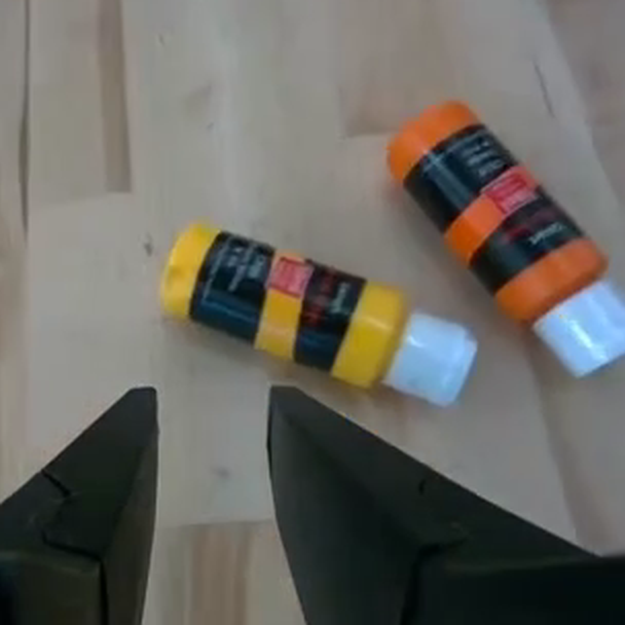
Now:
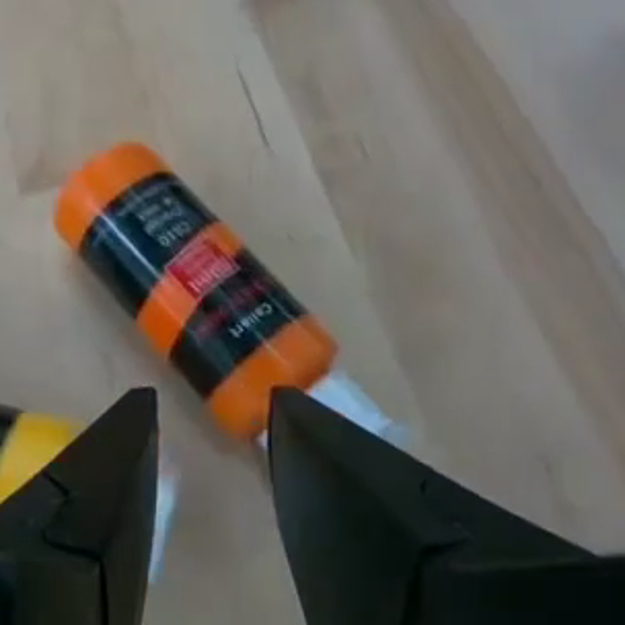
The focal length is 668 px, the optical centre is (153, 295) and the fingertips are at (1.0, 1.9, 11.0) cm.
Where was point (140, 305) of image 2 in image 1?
[452, 219]
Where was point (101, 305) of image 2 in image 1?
[407, 222]
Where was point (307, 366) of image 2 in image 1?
[582, 273]
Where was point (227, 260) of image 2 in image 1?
[529, 189]
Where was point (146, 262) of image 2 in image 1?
[463, 187]
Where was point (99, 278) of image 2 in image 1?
[415, 199]
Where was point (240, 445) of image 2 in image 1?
[516, 329]
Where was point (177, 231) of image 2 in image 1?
[492, 166]
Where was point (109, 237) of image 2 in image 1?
[432, 170]
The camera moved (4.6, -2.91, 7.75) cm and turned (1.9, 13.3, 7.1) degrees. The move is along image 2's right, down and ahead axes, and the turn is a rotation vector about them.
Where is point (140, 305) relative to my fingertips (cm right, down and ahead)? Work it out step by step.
In image 1: (452, 219)
Lens distortion: small
Corrected for the turn = (452, 219) rotated by (-1.9, -13.3, -7.1) degrees = (271, 221)
Parallax in x = 271 − 140 = 131 px
Pixels from centre = 271 − 153 = 118 px
Depth = (focal length × move right − pixels from centre × move ahead) ÷ parallax = (668 × 4.6 − 118 × 7.75) ÷ 131 = (3072.8 − 914.5) ÷ 131 = 2158.3 ÷ 131 = 16.5 cm
Right of the camera = (x − centre x) × depth ÷ focal length = (140 − 153) × 16.5 ÷ 668 = -0.3 cm
Down from the camera = (y − centre y) × depth ÷ focal length = (305 − 295) × 16.5 ÷ 668 = 0.2 cm
Offset = (right, down, depth) − fingertips = (-0.3, 0.2, 16.5) − (1.0, 1.9, 11.0) = (-1.3, -1.7, 5.5) cm
Between the fingers? no
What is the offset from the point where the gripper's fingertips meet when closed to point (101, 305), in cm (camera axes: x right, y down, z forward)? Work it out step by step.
In image 1: (407, 222)
Lens distortion: small
Corrected for the turn = (407, 222) rotated by (-1.9, -13.3, -7.1) degrees = (232, 228)
Parallax in x = 232 − 101 = 131 px
Pixels from centre = 232 − 153 = 79 px
Depth = (focal length × move right − pixels from centre × move ahead) ÷ parallax = (668 × 4.6 − 79 × 7.75) ÷ 131 = (3072.8 − 612.25) ÷ 131 = 2460.55 ÷ 131 = 18.8 cm
Right of the camera = (x − centre x) × depth ÷ focal length = (101 − 153) × 18.8 ÷ 668 = -1.5 cm
Down from the camera = (y − centre y) × depth ÷ focal length = (305 − 295) × 18.8 ÷ 668 = 0.3 cm
Offset = (right, down, depth) − fingertips = (-1.5, 0.3, 18.8) − (1.0, 1.9, 11.0) = (-2.5, -1.6, 7.8) cm
Between the fingers? no
